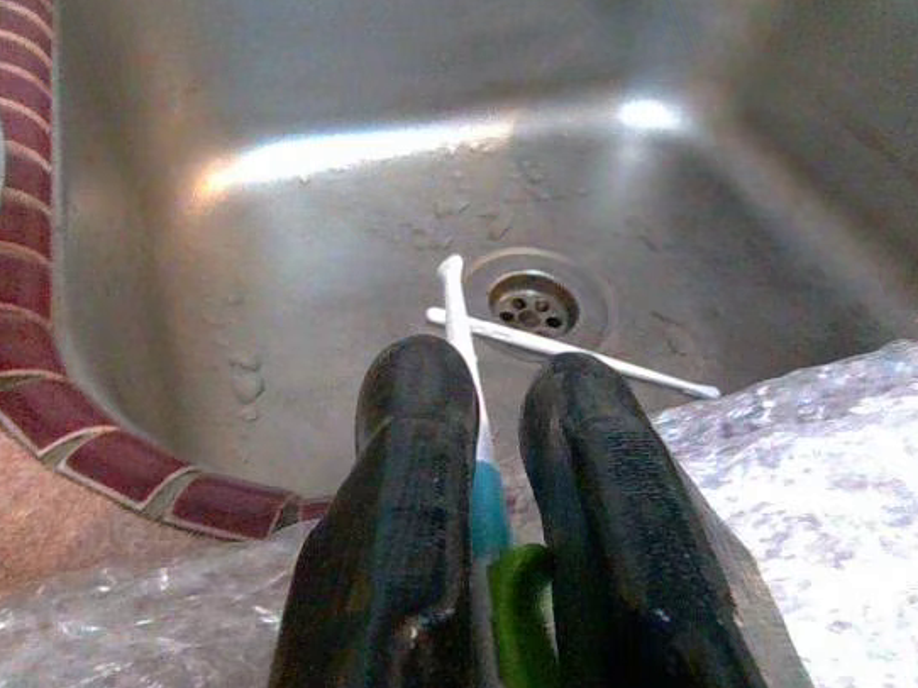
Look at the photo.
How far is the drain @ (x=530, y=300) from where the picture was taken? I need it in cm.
~38.3 centimetres
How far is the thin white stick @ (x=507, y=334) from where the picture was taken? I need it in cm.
~36.5 centimetres
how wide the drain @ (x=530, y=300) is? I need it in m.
~0.051 metres
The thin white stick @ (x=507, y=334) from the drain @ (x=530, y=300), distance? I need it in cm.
~3.0 centimetres
